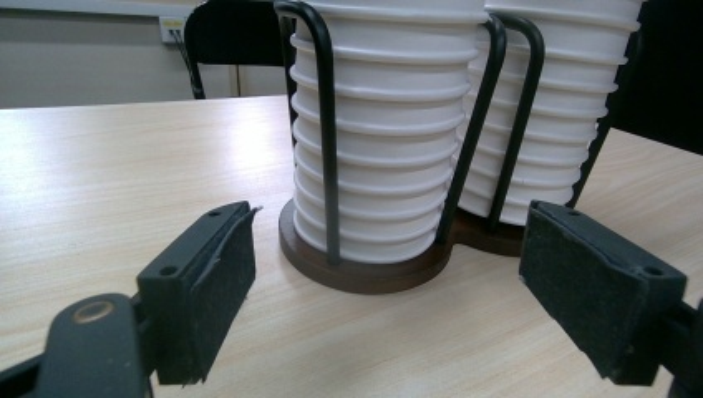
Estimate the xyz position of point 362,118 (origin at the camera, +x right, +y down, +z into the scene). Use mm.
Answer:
(4, -34, 152)

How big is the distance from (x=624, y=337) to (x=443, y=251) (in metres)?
0.139

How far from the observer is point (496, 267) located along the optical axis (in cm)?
21.3

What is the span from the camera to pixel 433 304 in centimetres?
18.4

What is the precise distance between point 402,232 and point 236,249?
11.3 cm

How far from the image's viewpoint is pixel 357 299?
0.184m

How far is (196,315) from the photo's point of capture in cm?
6.5

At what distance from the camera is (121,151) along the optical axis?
1.030 ft

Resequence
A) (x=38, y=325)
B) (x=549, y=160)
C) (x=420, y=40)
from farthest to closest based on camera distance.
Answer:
(x=549, y=160) > (x=38, y=325) > (x=420, y=40)

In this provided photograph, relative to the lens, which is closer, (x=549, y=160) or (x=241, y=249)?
(x=241, y=249)

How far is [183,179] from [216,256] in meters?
0.231

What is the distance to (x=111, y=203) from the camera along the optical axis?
243 mm

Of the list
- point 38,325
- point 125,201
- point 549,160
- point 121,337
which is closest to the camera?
point 121,337

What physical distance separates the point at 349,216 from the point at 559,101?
0.124m

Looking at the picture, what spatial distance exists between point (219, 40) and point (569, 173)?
957 millimetres

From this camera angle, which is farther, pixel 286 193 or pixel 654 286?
pixel 286 193

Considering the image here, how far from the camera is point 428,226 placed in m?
0.193

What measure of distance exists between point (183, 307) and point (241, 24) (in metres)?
1.001

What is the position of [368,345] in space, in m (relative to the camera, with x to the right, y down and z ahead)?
(0.008, 0.065, 0.160)

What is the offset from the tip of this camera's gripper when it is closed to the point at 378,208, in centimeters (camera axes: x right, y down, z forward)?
(0.3, -0.3, 6.0)

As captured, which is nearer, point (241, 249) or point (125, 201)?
point (241, 249)

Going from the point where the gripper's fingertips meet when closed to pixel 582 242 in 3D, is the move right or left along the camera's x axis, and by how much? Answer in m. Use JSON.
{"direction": "right", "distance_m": 0.041}

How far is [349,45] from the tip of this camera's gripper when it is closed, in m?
0.073

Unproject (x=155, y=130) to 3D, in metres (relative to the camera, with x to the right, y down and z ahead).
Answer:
(-0.200, -0.070, 0.364)

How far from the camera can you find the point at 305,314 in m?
0.173

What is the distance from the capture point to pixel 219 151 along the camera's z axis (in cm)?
32.8

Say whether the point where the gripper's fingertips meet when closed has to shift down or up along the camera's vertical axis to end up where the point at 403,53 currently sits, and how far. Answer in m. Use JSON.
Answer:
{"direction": "up", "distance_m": 0.063}
